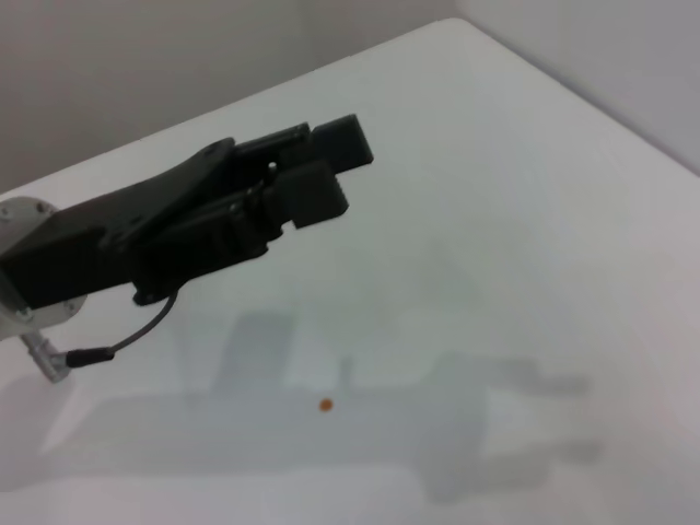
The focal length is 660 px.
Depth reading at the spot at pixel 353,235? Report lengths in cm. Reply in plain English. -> Seen from the camera, the spot at pixel 353,235 lies at a depth of 49.8 centimeters.
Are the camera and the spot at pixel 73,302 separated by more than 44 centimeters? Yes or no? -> no
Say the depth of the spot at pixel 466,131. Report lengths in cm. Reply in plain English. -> The scene depth at the spot at pixel 466,131 is 55.9 centimeters.
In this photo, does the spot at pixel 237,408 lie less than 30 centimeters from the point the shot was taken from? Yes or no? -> no
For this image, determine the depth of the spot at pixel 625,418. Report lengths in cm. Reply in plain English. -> The scene depth at the spot at pixel 625,418 is 34.3 centimeters.
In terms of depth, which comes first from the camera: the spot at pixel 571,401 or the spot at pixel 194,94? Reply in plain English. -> Weighing the spot at pixel 571,401 against the spot at pixel 194,94 for camera distance, the nearer is the spot at pixel 571,401.
